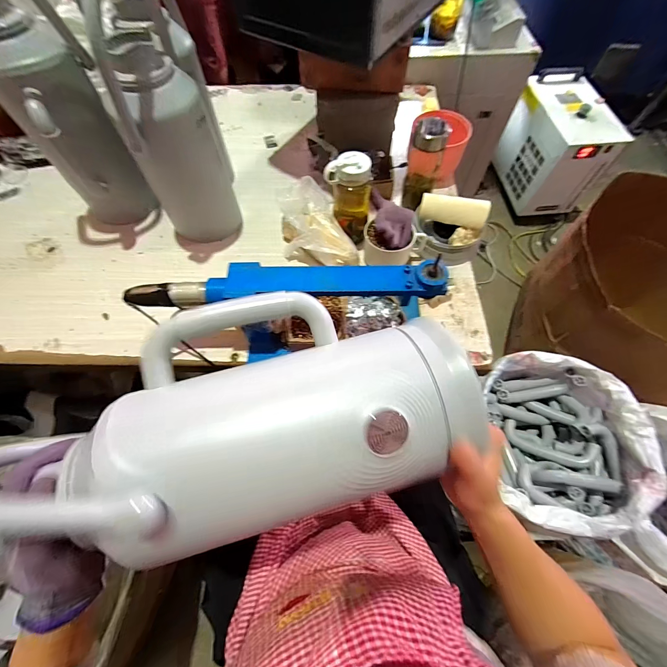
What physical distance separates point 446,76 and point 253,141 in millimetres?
716

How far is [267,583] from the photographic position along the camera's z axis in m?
0.440

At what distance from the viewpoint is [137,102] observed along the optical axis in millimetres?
493

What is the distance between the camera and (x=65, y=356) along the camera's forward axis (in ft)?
2.074

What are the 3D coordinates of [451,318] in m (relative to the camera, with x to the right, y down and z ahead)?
(0.253, -0.032, 0.665)

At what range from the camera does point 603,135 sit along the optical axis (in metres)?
1.329

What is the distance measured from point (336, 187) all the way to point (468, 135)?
40.5cm

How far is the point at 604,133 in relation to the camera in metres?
1.331

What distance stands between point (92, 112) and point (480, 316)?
0.884 m

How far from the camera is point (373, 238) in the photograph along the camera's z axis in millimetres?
685

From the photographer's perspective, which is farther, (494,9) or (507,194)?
(507,194)

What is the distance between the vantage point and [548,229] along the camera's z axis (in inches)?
66.67

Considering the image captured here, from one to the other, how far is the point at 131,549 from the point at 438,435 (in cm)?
25.5

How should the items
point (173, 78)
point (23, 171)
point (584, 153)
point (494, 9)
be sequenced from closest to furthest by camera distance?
point (173, 78) → point (23, 171) → point (494, 9) → point (584, 153)

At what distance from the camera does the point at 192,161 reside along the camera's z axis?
605mm

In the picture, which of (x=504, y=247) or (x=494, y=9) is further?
(x=504, y=247)

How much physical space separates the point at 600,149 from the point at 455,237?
1.239 meters

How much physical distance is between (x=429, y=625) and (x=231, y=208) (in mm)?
796

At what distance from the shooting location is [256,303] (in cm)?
32.0

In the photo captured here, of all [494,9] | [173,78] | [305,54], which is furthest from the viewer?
[494,9]

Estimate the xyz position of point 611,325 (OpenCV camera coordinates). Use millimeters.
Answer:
(758, -20, 842)

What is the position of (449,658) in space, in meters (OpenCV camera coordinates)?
(0.085, 0.238, 0.222)

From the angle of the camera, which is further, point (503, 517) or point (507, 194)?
point (507, 194)
